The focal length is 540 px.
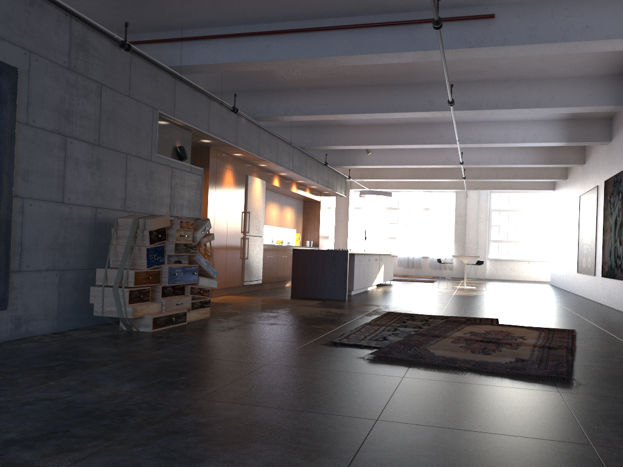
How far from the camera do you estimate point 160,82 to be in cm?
718

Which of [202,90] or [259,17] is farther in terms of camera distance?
[202,90]

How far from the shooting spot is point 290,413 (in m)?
3.07

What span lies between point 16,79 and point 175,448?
161 inches

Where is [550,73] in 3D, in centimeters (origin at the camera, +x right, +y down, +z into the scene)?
(353, -281, 882)

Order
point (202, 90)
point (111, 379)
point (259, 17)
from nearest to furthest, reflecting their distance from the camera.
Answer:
point (111, 379) < point (259, 17) < point (202, 90)

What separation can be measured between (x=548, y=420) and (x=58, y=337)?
4.44 meters

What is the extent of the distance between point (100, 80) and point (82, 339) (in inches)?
114

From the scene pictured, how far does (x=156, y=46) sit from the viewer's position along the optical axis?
768 centimetres

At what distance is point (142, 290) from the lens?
5.81 metres

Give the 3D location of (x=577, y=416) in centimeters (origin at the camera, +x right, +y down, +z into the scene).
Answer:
(145, 102, 321)

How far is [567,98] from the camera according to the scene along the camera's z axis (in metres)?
8.96

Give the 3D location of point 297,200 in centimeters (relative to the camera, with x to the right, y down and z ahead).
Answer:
(-109, -133, 1597)

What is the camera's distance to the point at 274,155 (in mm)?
11253

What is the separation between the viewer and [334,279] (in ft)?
34.5

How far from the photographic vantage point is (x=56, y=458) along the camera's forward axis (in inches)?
91.2

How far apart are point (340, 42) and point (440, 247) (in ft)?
56.7

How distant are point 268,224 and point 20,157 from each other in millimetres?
8874

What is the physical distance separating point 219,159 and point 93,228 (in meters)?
4.17

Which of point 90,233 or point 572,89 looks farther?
point 572,89

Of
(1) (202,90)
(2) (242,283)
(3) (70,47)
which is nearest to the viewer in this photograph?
(3) (70,47)

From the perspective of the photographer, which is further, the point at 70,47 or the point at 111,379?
the point at 70,47

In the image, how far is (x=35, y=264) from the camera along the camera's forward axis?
17.2 ft
